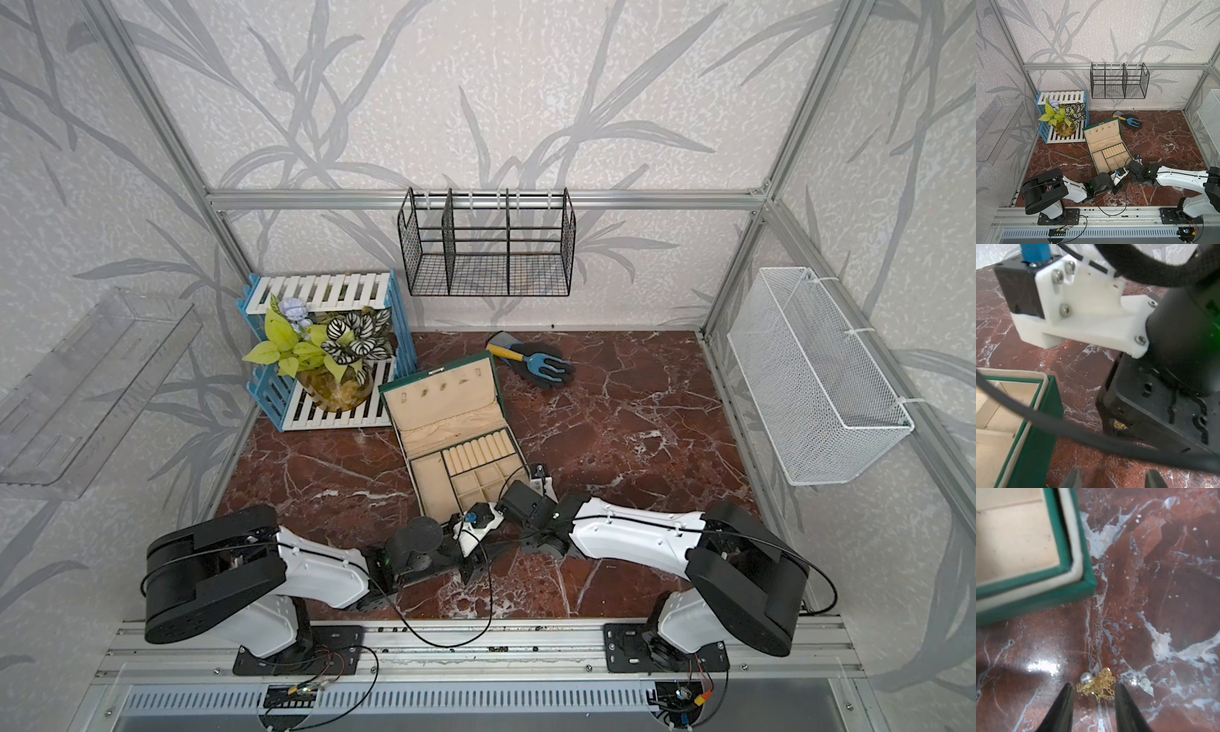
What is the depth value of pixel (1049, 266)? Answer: Roughly 99 mm.
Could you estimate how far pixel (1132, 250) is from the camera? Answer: Roughly 66 mm.
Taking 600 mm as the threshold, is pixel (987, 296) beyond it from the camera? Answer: No.
